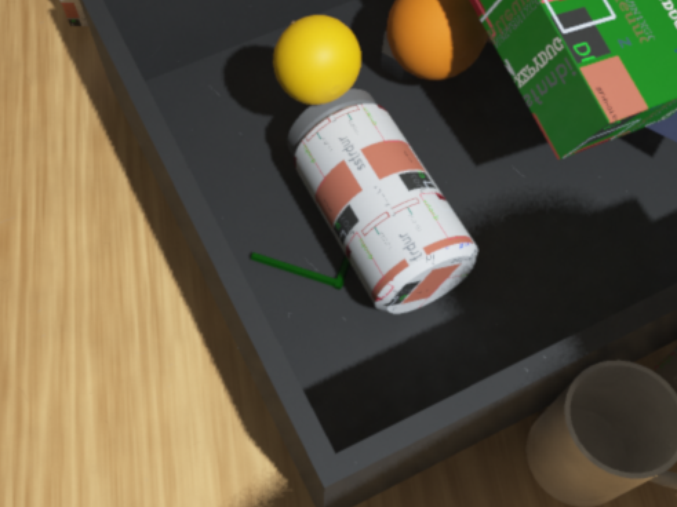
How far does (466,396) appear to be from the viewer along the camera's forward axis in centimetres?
43.6

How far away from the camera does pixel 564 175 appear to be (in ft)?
2.099

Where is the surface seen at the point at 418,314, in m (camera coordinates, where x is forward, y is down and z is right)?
(0.583, 0.044, 0.058)

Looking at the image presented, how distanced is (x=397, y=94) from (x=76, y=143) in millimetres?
268

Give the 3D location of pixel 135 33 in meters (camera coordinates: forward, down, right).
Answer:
(0.625, -0.172, -0.159)

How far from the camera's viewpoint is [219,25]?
663 millimetres

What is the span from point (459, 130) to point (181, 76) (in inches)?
9.35

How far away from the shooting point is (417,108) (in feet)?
2.186

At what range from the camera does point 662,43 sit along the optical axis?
0.527 m

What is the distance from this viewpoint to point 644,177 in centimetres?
64.1

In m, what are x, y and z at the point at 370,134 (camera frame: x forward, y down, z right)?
(0.558, -0.083, 0.022)

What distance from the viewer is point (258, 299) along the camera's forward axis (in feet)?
1.921

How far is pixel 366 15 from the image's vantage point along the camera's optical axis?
27.97 inches

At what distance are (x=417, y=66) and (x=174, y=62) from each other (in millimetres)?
207

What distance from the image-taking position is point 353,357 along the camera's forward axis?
22.33 inches
